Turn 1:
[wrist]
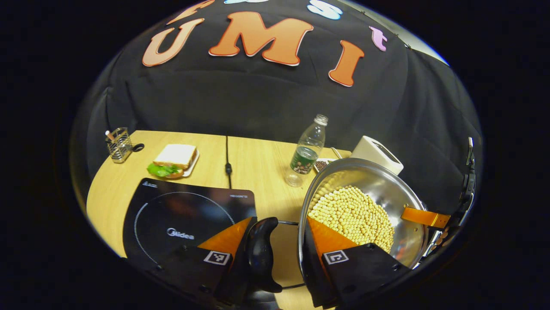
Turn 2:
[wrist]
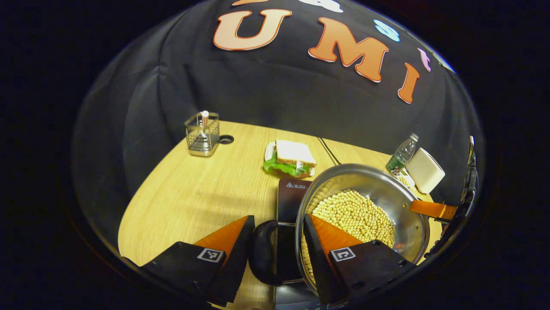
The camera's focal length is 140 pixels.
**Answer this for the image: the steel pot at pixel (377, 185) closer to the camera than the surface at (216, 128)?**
Yes.

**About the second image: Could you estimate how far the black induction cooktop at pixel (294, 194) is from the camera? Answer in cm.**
25.2

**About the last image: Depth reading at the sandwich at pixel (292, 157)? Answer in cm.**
36.6

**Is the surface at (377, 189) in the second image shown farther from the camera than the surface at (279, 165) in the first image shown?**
No.

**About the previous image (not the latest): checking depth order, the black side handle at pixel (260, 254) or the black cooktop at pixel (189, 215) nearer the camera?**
black side handle

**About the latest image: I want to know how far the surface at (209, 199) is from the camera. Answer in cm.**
25.4

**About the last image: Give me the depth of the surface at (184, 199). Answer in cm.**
23.4

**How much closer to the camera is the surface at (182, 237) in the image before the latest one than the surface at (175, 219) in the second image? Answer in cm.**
3.3

